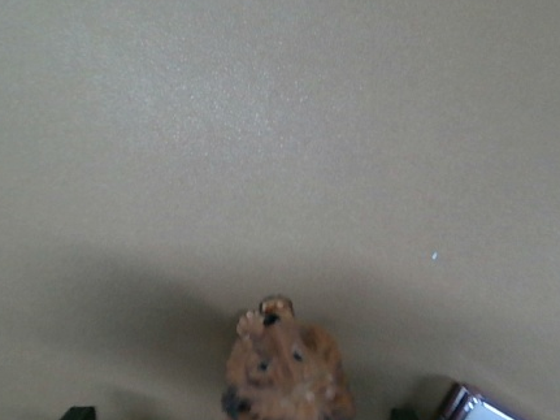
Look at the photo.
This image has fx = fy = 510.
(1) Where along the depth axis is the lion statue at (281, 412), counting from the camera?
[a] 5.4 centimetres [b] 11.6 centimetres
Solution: [b] 11.6 centimetres
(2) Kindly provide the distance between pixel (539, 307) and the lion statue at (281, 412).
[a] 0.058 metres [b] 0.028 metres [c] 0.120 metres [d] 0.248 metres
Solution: [c] 0.120 metres
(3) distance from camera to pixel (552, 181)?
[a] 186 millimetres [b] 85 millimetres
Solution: [a] 186 millimetres
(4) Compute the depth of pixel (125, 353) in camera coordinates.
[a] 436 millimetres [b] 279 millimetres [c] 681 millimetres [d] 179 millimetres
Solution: [d] 179 millimetres
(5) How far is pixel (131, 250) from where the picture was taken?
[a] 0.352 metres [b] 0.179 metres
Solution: [b] 0.179 metres
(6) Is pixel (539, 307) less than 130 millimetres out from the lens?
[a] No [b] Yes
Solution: [a] No
